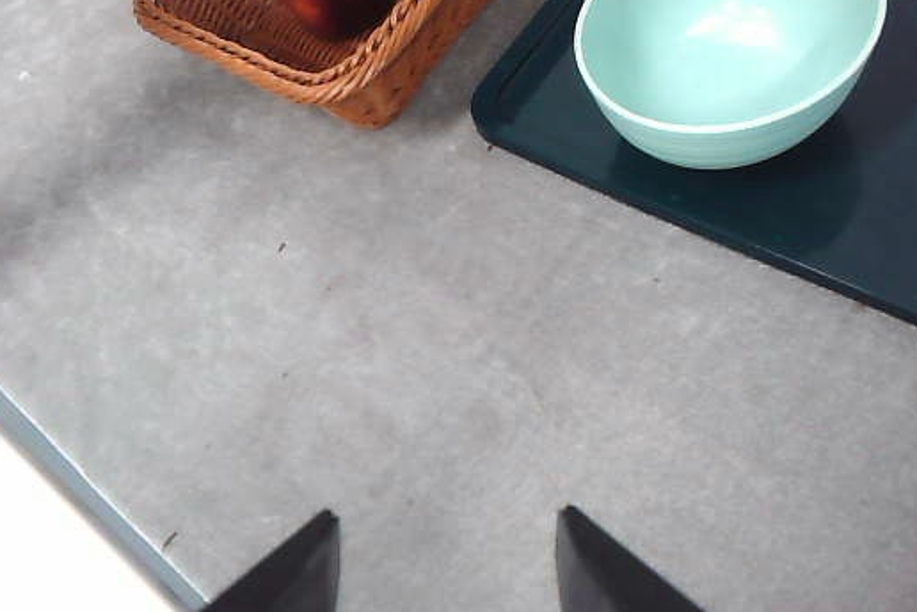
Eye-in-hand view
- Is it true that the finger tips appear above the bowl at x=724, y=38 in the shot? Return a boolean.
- False.
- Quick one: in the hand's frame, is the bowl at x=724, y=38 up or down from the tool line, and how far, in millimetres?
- Shift 69 mm up.
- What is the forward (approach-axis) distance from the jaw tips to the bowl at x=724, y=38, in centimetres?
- The bowl at x=724, y=38: 30.3 cm.
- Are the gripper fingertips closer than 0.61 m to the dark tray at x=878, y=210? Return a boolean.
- true
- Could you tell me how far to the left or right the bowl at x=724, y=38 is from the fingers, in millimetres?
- Close to 132 mm right.
